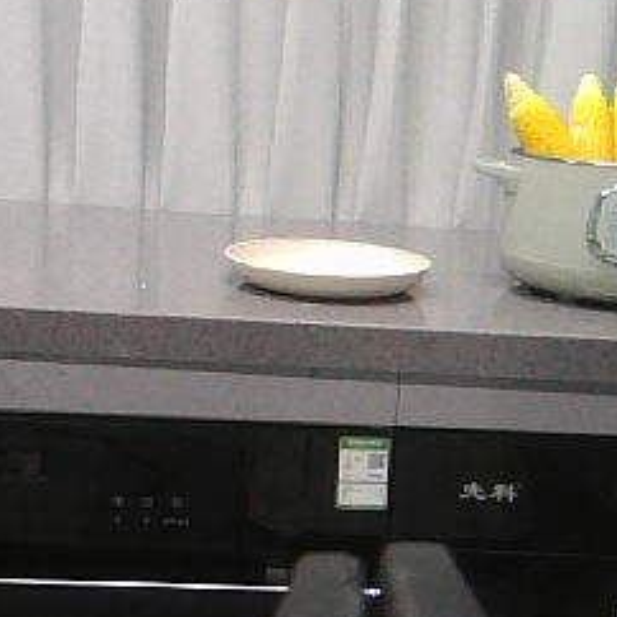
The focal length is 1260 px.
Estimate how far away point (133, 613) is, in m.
1.05
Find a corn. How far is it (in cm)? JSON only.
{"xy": [534, 116], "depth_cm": 118.4}
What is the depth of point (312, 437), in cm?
104.7
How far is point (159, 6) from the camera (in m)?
1.57
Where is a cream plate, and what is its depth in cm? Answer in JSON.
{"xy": [289, 266], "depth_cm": 120.4}
